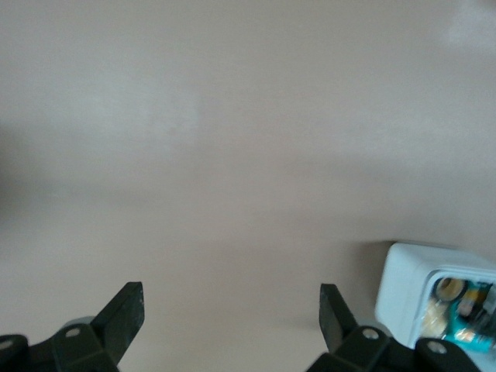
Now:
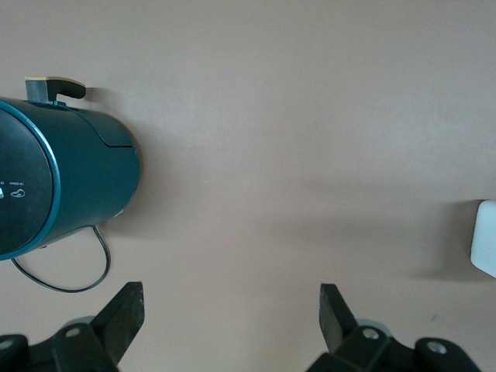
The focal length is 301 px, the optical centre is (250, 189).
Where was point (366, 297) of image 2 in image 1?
[249, 347]
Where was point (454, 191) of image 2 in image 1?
[362, 227]
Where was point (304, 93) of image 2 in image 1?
[177, 88]
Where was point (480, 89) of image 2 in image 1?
[402, 102]
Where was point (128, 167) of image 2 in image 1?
out of view
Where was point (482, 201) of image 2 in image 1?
[393, 243]
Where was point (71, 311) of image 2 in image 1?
out of view
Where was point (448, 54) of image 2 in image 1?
[364, 52]
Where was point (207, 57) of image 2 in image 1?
[47, 29]
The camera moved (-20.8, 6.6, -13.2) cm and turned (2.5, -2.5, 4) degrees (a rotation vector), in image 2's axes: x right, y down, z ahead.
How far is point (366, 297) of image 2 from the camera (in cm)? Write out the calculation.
Same point in image 1: (249, 347)
Lens distortion: small
Without the rotation = (249, 347) rotated by (-2.5, 2.5, -4) degrees = (274, 364)
Parallax in x = 274 - 366 = -92 px
Pixels from centre = 274 - 250 = 24 px
Depth = (focal length * move right - pixels from centre * move ahead) / parallax = (301 * (-20.8) - 24 * (-13.2)) / (-92) = (-6260.8 - (-316.8)) / (-92) = -5944 / (-92) = 64.6 cm
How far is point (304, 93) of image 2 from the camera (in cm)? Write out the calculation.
Same point in image 1: (177, 88)
Lens distortion: small
Without the rotation = (177, 88) rotated by (-2.5, 2.5, -4) degrees = (185, 108)
Parallax in x = 185 - 304 = -119 px
Pixels from centre = 185 - 250 = -65 px
Depth = (focal length * move right - pixels from centre * move ahead) / parallax = (301 * (-20.8) - (-65) * (-13.2)) / (-119) = (-6260.8 - 858) / (-119) = -7118.8 / (-119) = 59.8 cm
